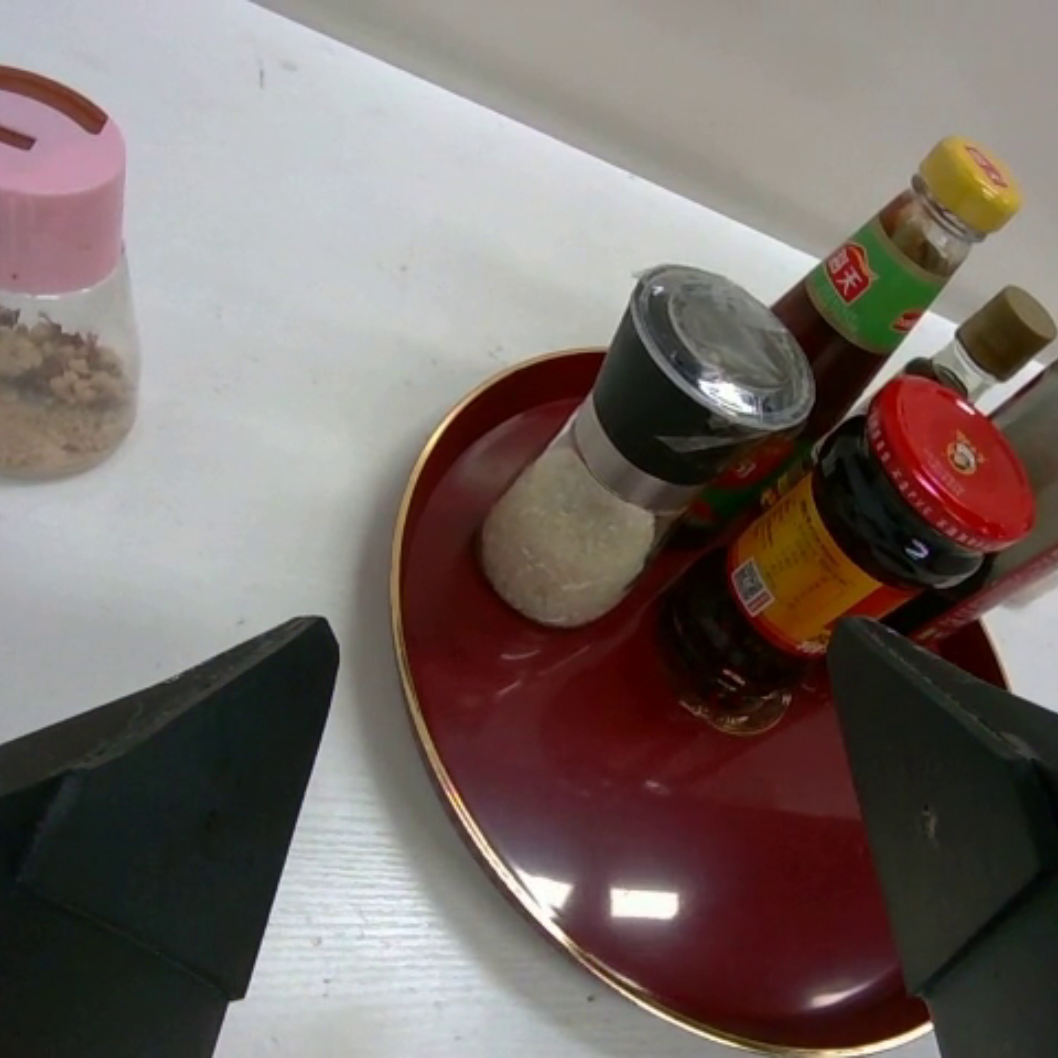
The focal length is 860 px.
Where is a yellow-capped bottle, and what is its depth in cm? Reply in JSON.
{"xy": [970, 181], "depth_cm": 25.9}
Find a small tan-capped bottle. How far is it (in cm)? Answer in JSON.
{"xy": [1003, 331], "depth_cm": 32.5}
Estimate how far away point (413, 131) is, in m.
0.467
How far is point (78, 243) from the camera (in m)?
0.214
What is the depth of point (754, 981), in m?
0.291
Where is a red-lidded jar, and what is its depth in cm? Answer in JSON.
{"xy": [942, 459], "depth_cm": 26.8}
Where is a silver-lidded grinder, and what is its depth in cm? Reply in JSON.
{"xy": [699, 364], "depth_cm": 23.5}
